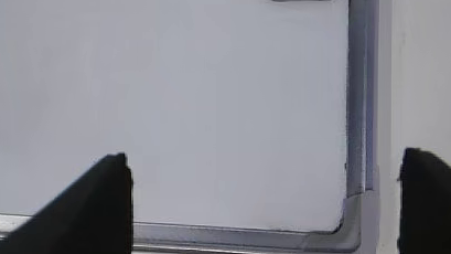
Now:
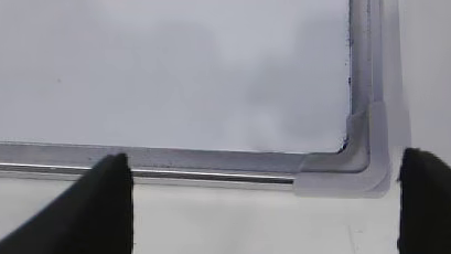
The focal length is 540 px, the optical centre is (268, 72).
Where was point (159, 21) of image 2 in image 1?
[178, 103]
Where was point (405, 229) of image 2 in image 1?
on the gripper
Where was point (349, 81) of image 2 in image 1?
[345, 166]
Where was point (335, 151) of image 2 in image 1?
[332, 230]
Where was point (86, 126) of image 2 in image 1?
hidden
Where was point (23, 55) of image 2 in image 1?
[63, 135]
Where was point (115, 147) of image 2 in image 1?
[150, 222]
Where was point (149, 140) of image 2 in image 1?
[178, 215]
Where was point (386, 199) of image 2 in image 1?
out of view
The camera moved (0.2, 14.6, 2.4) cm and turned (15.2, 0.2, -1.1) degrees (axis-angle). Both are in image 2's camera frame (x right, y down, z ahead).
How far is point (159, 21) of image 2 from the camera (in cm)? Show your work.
Same point in image 1: (178, 103)
Lens distortion: small
Corrected for the turn = (178, 103) rotated by (-15.2, -0.2, 1.1) degrees = (169, 251)
Parallax in y = 251 - 21 = 230 px
Pixels from centre = 251 - 72 = 179 px
Depth = (focal length × move down - pixels from centre × move ahead) / parallax = (540 × 14.6 - 179 × 2.4) / 230 = (7884 - 429.6) / 230 = 7454.4 / 230 = 32.4 cm
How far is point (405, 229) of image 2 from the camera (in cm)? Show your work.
Same point in image 1: it moves with the camera, so can't triangulate
Depth ≈ 11.6 cm
